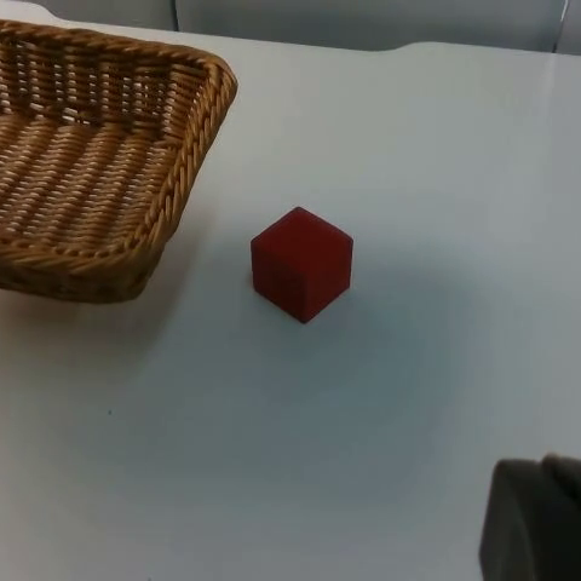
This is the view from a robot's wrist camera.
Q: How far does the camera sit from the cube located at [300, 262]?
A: Looks like 479 mm.
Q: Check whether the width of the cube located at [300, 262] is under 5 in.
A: Yes.
